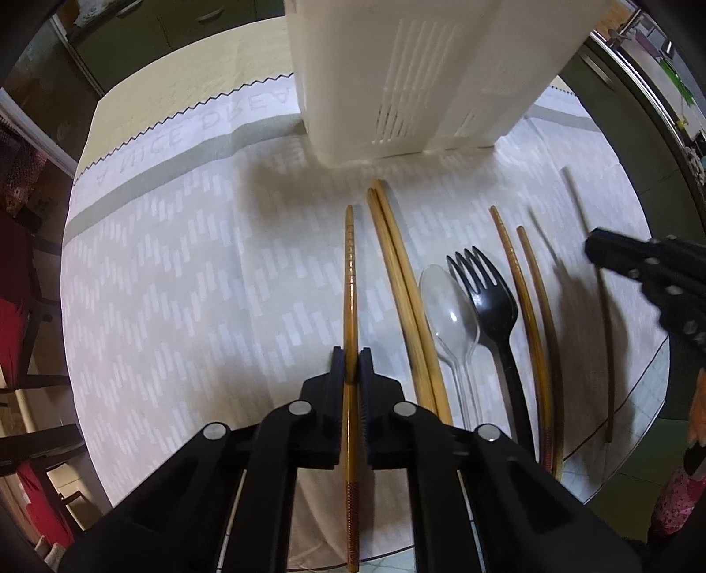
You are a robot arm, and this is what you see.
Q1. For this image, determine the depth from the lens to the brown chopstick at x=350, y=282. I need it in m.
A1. 0.133 meters

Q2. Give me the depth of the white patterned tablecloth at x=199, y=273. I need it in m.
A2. 0.130 meters

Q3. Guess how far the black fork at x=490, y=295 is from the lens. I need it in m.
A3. 0.128 meters

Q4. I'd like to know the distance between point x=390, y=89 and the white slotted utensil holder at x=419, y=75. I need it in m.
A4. 0.014 meters

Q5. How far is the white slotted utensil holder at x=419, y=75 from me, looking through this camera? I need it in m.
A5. 0.082 meters

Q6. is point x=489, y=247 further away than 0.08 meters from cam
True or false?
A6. true

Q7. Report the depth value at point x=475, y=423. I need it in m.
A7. 0.125 meters

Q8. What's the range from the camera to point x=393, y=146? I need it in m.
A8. 0.136 meters

